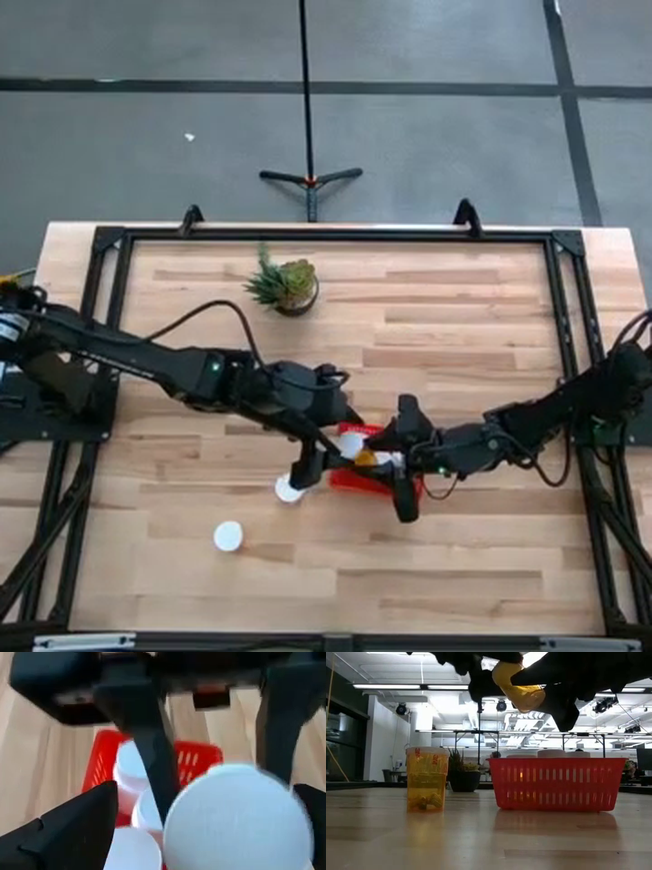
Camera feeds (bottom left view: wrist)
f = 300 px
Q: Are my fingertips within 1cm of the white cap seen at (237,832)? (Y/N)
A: N
